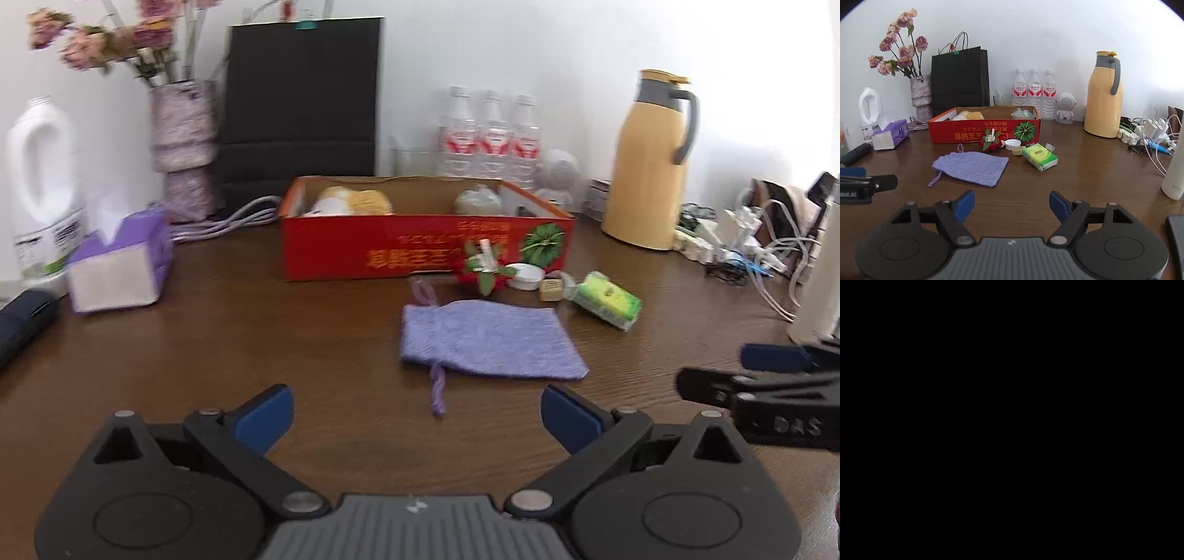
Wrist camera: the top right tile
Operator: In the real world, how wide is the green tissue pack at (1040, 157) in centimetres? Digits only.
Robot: 6.7
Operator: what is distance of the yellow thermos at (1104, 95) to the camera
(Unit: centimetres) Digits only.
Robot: 44.3
